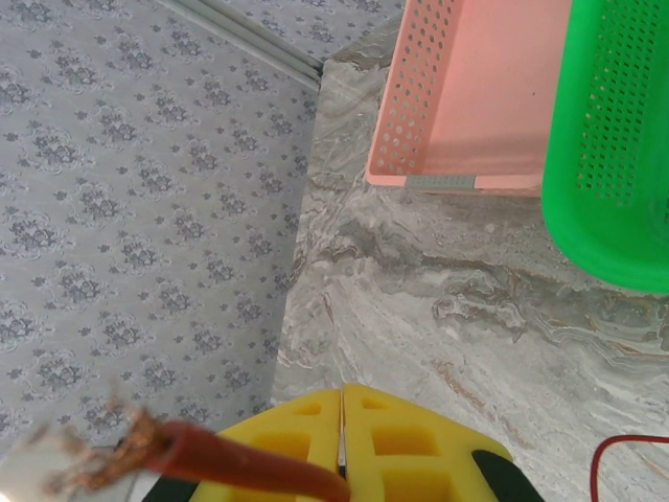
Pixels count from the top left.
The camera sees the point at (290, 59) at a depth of 75.5 cm.
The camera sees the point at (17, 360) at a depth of 50.8 cm.
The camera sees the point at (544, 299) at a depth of 36.2 cm.
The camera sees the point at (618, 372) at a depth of 30.8 cm.
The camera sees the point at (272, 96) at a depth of 75.4 cm.
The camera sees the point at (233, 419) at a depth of 68.8 cm.
